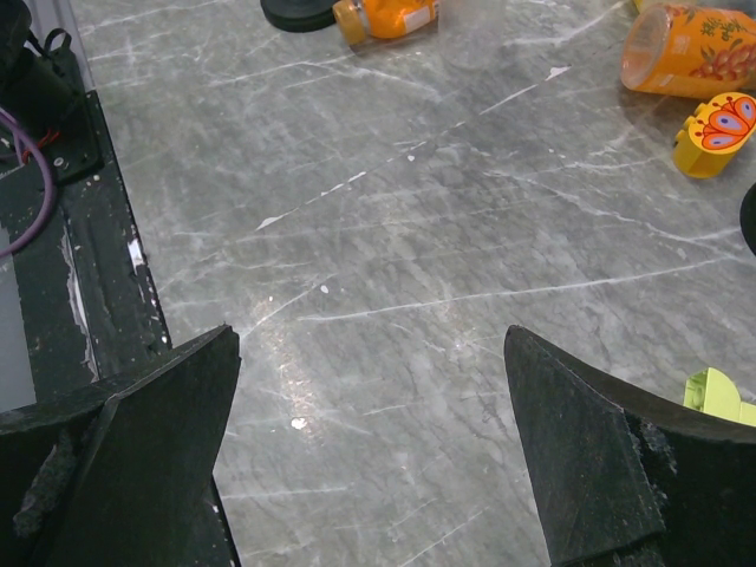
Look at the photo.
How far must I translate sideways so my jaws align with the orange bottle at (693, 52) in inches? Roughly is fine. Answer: Right: 9 in
